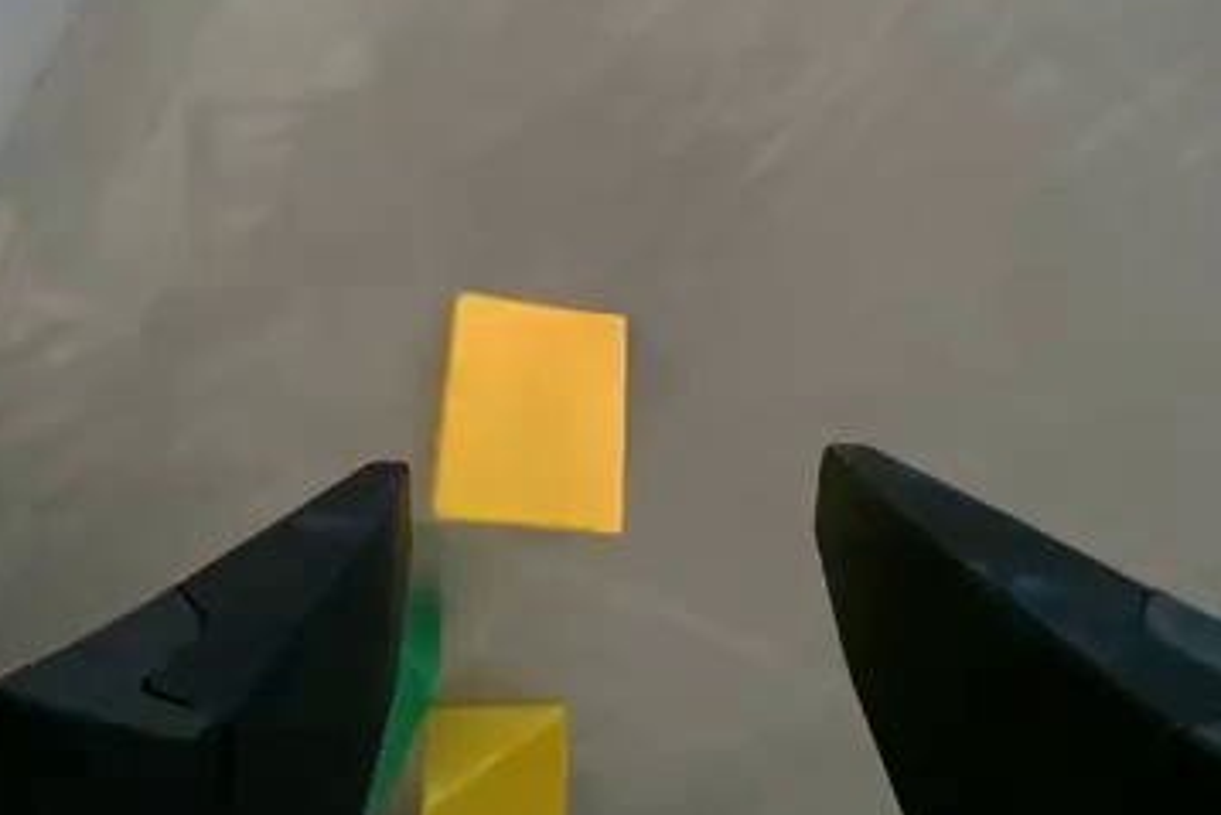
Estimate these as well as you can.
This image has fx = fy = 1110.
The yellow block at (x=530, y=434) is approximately 0.029m in width.
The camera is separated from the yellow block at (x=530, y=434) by 0.175m.
